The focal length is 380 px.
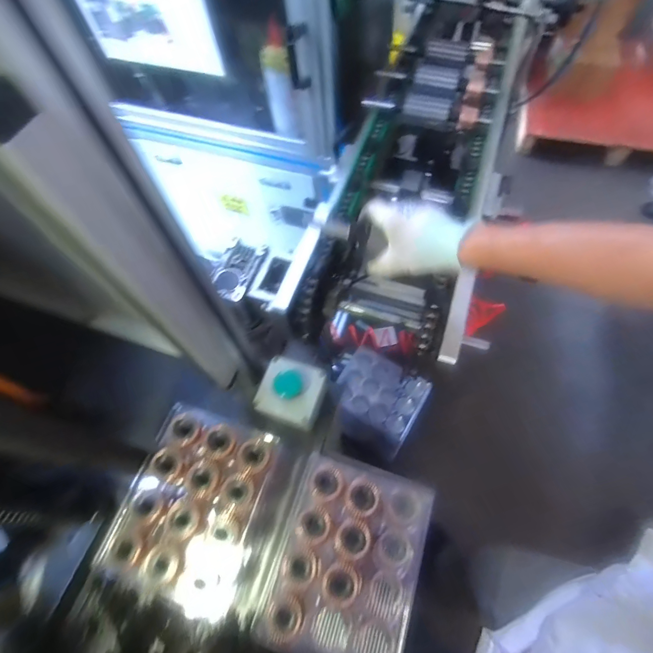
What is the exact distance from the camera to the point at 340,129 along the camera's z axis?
805 millimetres

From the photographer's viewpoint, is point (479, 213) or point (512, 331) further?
point (512, 331)

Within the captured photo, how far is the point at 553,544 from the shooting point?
1353 millimetres

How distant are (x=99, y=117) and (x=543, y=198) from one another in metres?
2.319

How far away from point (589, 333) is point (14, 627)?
1364 millimetres

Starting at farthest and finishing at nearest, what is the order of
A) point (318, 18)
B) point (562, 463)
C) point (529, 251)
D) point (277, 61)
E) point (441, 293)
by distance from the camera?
point (562, 463) > point (277, 61) > point (318, 18) > point (441, 293) > point (529, 251)

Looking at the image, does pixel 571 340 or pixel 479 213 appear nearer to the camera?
pixel 479 213

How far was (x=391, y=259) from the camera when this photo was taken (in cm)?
46.9

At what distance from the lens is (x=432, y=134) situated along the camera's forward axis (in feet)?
3.507

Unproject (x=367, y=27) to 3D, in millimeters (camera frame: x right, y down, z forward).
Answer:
(106, -765, 966)

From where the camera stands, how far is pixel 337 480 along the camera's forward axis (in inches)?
17.98

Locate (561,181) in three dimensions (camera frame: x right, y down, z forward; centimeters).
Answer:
(119.9, -73.9, 192.4)

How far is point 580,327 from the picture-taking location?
45.02 inches

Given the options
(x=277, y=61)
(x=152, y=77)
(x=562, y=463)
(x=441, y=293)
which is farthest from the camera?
(x=562, y=463)

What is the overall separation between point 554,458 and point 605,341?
0.483m

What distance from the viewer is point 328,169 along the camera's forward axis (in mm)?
764

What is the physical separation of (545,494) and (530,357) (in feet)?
1.689

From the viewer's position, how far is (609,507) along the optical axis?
124.5 cm

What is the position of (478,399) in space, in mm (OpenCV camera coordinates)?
(587, 280, 1457)

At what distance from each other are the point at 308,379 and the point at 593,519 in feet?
4.374

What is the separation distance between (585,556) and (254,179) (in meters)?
1.666

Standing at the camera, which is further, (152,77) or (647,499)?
(647,499)

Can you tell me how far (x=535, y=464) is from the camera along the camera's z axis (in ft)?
4.542
